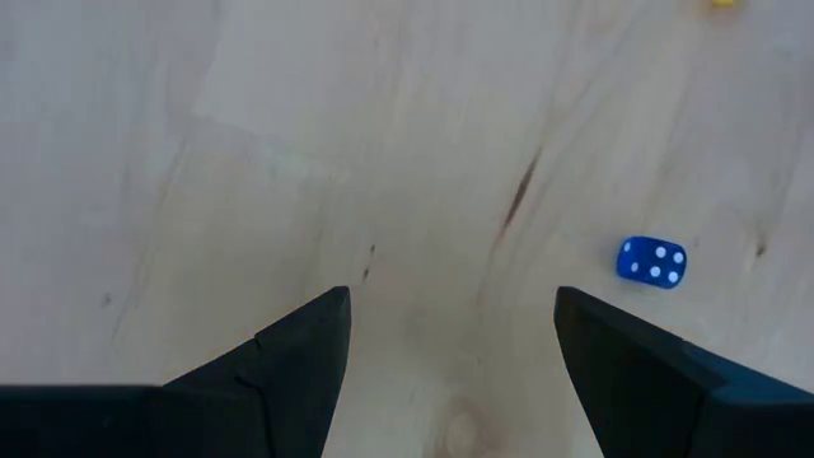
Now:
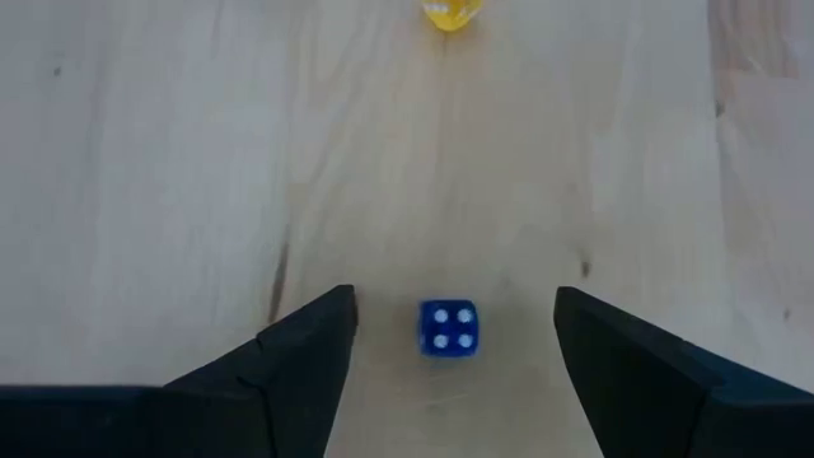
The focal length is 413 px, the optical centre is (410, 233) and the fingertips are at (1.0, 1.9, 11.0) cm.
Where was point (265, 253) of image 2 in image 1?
[517, 163]
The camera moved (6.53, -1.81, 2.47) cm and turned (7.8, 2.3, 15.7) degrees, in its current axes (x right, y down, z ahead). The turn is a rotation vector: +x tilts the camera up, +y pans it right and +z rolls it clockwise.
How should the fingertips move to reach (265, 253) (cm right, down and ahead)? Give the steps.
Same point in image 1: (517, 163)
Lens distortion: small
With the camera's turn undone = (517, 163) rotated by (-7.8, -2.3, -15.7) degrees = (483, 196)
Disparity in x = 483 - 265 = 218 px
Pixels from centre = 483 - 410 = 73 px
Depth = (focal length · move right - pixels from centre · move ahead) / disparity = (413 · 6.53 - 73 · 2.47) / 218 = (2696.89 - 180.31) / 218 = 2516.58 / 218 = 11.5 cm
Right of the camera = (x - centre x) · depth / focal length = (265 - 410) · 11.5 / 413 = -4.0 cm
Down from the camera = (y - centre y) · depth / focal length = (253 - 233) · 11.5 / 413 = 0.6 cm
From the fingertips = (right, down, depth) - fingertips = (-4.0, 0.6, 11.5) - (1.0, 1.9, 11.0) = (-5.0, -1.3, 0.5) cm
If I closed now, would that point be between the fingertips? no
